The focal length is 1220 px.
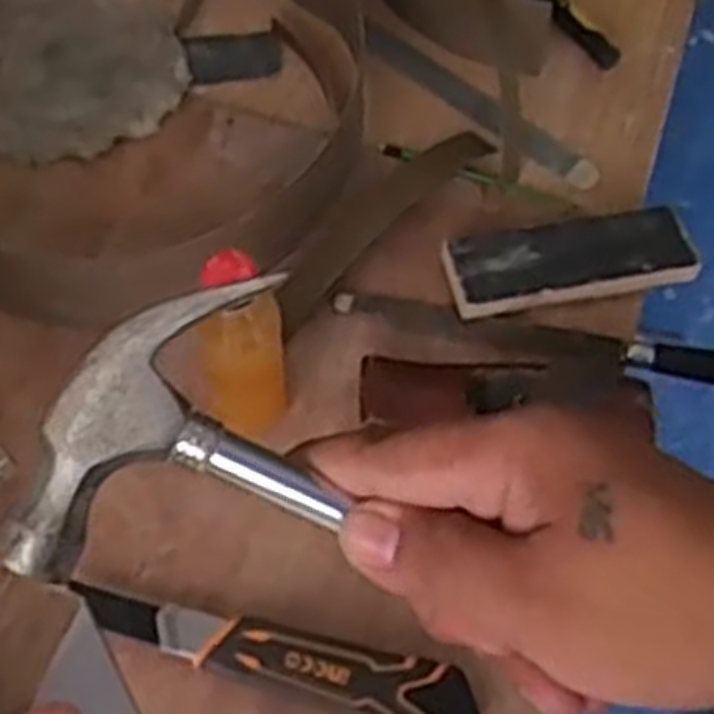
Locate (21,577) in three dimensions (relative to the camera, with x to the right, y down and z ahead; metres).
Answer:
(-0.087, 0.057, 0.326)

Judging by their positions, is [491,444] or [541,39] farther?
[541,39]

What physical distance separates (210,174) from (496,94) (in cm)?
23.3

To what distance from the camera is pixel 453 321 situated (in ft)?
2.811

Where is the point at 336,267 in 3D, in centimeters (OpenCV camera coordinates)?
(-1.4, -6.4, 86.8)

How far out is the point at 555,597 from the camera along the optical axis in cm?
29.9

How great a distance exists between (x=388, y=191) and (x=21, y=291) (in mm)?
271

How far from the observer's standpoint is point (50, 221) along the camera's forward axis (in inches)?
35.90

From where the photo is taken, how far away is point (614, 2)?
3.378 ft

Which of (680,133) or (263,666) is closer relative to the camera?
(263,666)

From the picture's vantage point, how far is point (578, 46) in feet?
3.214

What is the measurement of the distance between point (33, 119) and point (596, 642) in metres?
0.744

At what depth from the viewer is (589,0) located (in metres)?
1.010

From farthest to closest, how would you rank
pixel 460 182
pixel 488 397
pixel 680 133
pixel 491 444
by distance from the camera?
pixel 680 133
pixel 460 182
pixel 488 397
pixel 491 444

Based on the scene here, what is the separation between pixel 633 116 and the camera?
0.957 m

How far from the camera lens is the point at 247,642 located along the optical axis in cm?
74.2

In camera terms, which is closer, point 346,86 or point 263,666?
point 263,666

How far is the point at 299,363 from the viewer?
0.851 metres

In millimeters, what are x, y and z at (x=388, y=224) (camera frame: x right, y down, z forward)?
(23, -96, 879)

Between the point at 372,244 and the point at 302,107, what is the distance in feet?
0.469

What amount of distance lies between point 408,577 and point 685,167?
4.887 feet

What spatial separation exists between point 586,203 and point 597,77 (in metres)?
0.121

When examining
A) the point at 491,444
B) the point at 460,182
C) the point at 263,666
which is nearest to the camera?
the point at 491,444
